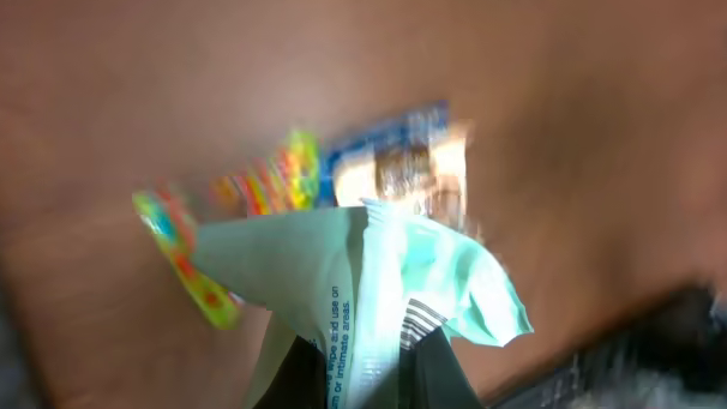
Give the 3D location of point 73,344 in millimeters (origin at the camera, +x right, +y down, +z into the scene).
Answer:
(-269, 130, 358)

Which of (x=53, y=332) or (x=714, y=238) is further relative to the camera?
(x=714, y=238)

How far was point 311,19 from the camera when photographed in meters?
0.382

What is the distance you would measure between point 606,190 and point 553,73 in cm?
16.5

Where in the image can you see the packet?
(374,286)

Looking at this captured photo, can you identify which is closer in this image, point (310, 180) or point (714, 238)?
point (310, 180)

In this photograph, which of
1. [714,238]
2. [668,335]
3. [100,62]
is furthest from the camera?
[714,238]

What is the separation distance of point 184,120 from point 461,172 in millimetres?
282

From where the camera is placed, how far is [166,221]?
36.7 cm

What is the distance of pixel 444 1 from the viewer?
1.361ft

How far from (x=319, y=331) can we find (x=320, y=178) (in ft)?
1.064

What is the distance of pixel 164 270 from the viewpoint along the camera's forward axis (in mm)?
372

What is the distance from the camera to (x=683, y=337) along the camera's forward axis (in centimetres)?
40.3

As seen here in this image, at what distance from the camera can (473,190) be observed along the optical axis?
1.467 feet

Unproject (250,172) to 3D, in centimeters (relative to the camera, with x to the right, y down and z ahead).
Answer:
(-11.1, -3.2, 38.2)

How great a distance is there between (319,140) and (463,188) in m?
0.165

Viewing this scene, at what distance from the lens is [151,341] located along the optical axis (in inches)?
14.79

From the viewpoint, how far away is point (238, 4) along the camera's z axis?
364 millimetres
